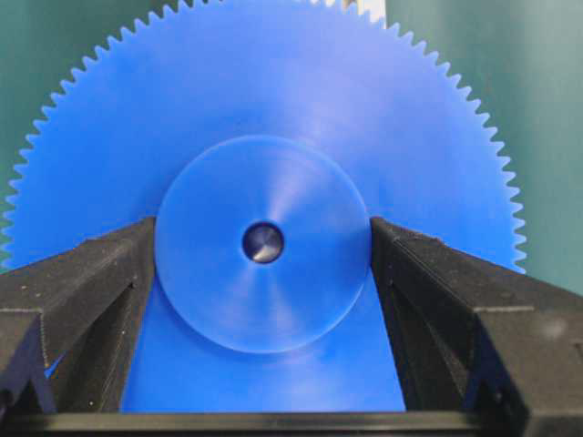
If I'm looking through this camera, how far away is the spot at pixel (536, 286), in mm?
105 mm
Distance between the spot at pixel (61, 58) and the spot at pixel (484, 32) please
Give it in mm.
166 mm
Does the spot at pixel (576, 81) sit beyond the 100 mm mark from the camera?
yes
